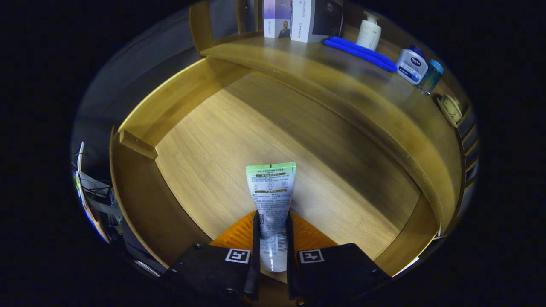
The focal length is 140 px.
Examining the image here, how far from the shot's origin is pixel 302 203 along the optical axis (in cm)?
16.7

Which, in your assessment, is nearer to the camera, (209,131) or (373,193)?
(373,193)

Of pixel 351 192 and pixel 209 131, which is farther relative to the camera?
pixel 209 131

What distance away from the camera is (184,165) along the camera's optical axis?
185 mm

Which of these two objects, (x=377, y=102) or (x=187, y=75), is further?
(x=187, y=75)

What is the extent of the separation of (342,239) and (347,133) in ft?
0.609

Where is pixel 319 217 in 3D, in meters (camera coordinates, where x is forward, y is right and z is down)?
(0.159, 0.055, 0.085)

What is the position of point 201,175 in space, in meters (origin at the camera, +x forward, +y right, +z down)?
(0.180, -0.109, 0.026)

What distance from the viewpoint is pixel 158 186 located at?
149 mm

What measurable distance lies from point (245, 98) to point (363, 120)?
0.711ft

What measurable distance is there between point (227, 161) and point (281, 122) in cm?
10.7

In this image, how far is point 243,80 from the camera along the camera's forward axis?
0.837 feet

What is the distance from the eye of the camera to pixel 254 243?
0.259 feet

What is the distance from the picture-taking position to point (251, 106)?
22.5cm

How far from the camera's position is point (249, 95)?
23.6 centimetres

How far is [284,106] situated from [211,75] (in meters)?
0.161

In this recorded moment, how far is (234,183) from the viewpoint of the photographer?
0.176 m

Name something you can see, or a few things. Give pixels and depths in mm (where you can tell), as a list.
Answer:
- white squeeze tube (271, 201): 118 mm
- white pump bottle (369, 34)
- teal bottle (431, 76)
- wooden post (200, 25)
- white-and-blue bottle (411, 65)
- open wooden drawer (140, 145)
